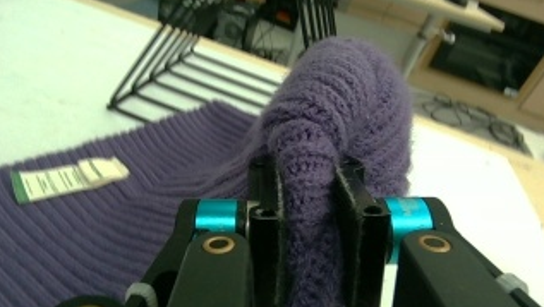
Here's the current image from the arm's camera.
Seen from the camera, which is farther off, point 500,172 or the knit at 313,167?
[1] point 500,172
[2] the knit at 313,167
[1] point 500,172
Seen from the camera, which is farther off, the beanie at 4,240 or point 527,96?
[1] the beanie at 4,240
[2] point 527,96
[2] point 527,96
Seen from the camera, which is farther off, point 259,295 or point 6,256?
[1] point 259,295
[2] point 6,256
[2] point 6,256
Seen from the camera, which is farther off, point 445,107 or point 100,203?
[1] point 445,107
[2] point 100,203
[1] point 445,107
